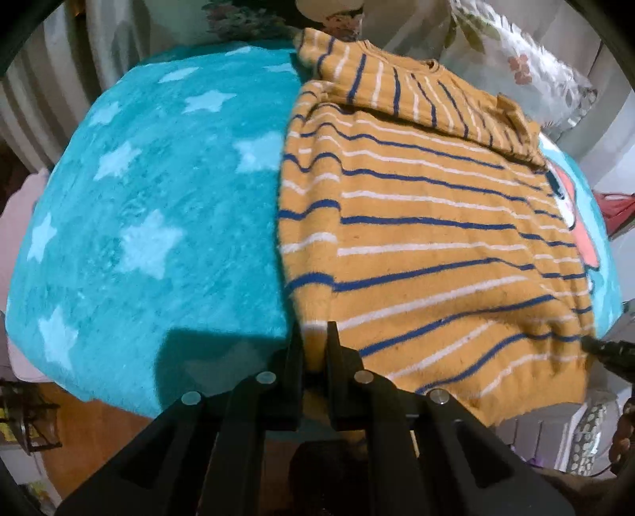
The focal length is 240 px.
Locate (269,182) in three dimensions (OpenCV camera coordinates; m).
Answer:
(-0.031, -0.056, 0.159)

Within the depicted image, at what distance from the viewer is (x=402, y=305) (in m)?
0.130

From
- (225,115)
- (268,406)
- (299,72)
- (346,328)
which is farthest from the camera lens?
(299,72)

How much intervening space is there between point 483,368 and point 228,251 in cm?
17.2

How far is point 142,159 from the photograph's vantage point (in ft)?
0.511

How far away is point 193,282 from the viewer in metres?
0.129

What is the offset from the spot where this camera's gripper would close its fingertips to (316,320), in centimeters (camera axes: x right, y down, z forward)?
(0.1, -0.9, -1.8)

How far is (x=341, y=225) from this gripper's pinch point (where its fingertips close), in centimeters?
6.3

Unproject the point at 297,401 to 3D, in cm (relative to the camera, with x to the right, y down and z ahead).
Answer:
(-0.5, 4.3, 6.7)

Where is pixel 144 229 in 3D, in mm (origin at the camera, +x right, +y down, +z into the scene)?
(-115, -24, 136)

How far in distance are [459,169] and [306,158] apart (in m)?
0.145

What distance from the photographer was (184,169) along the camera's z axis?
0.511ft

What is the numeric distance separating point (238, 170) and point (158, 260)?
0.083 meters

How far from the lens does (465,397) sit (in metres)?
0.108

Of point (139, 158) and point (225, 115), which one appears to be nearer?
point (139, 158)

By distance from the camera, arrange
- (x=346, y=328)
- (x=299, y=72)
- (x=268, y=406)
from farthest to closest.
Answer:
(x=299, y=72), (x=346, y=328), (x=268, y=406)

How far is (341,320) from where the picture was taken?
0.407ft

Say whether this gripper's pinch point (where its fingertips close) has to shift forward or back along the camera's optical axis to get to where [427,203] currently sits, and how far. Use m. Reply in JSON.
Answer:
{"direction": "forward", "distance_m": 0.032}

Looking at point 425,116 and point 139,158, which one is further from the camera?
point 425,116

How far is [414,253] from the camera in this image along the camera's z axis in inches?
5.66

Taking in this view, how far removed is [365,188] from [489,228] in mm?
111

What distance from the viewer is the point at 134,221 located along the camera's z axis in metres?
0.137

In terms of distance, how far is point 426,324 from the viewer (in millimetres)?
128

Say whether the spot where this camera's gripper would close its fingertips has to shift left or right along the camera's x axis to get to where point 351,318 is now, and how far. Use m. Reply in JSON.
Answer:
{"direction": "right", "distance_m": 0.020}

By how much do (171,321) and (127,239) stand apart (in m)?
0.070

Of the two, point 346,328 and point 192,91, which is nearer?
point 346,328
